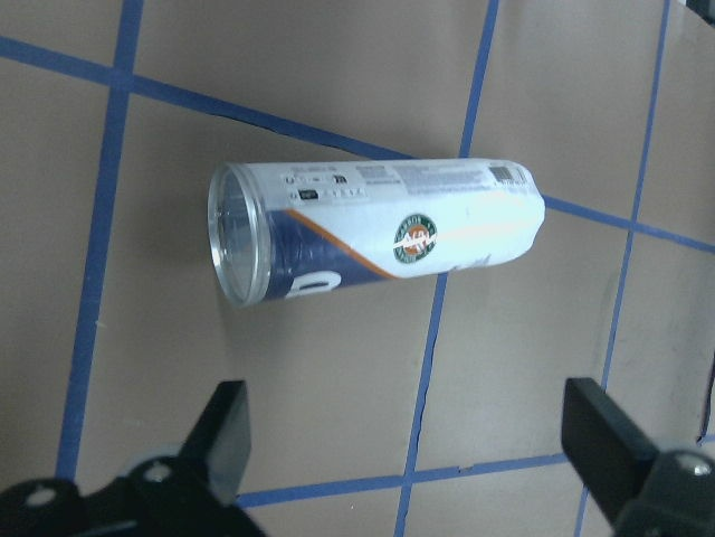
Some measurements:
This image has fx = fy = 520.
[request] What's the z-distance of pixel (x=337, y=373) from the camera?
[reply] The camera sees pixel (x=337, y=373) at a depth of 36.7 cm.
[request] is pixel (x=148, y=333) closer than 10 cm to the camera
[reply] Nope
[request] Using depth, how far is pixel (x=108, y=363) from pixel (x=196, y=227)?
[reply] The segment joining pixel (x=108, y=363) and pixel (x=196, y=227) has a length of 8.8 cm.
